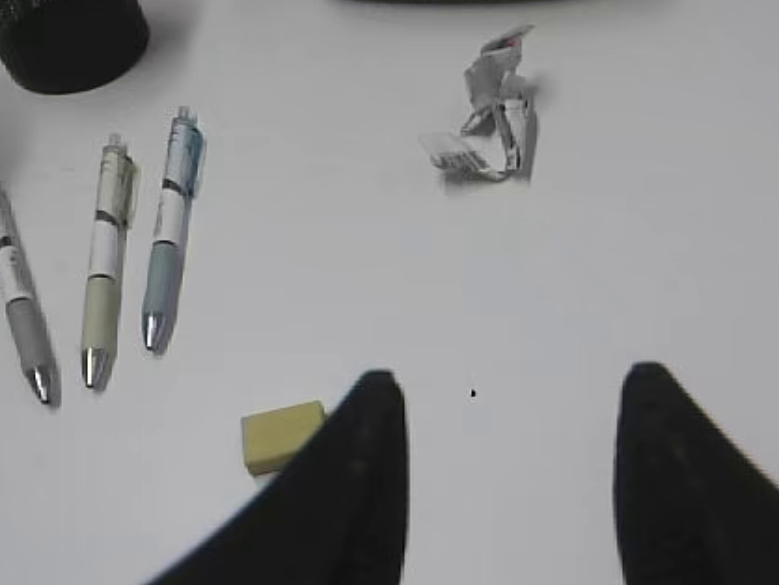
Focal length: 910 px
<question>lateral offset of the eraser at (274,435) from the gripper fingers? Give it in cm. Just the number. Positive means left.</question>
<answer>+9.1</answer>
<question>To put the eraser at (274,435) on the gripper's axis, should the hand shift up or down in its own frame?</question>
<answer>down</answer>
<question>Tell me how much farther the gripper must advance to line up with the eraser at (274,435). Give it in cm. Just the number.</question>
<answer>19.7</answer>
